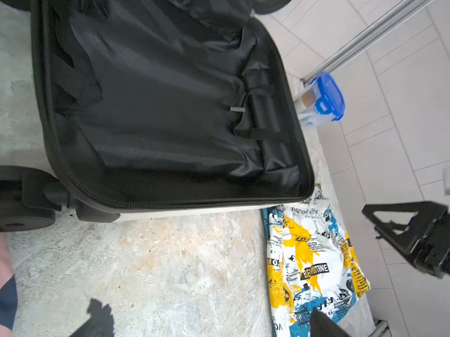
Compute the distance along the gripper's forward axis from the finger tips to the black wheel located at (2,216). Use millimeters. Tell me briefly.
Approximately 84 mm.
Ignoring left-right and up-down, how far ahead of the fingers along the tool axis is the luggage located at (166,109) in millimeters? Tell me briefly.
About 264 mm.
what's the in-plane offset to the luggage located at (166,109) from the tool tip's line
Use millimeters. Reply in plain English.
60 mm to the left and 44 mm up in the gripper frame.
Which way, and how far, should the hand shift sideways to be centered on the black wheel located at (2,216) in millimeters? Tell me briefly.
From here, 159 mm to the left.
